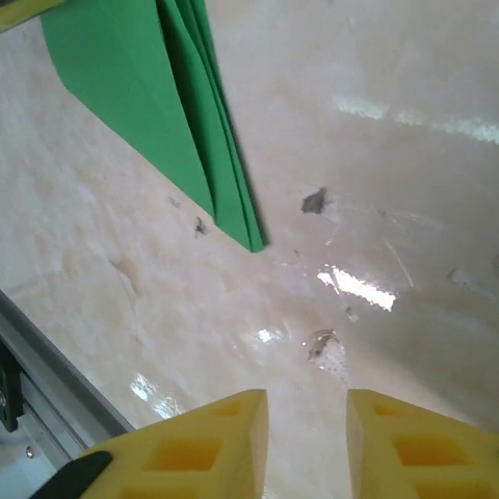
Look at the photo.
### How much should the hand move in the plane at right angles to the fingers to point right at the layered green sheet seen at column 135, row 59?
6.2 centimeters to the left / 7.2 centimeters up.

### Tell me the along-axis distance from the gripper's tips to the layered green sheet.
9.4 centimeters.

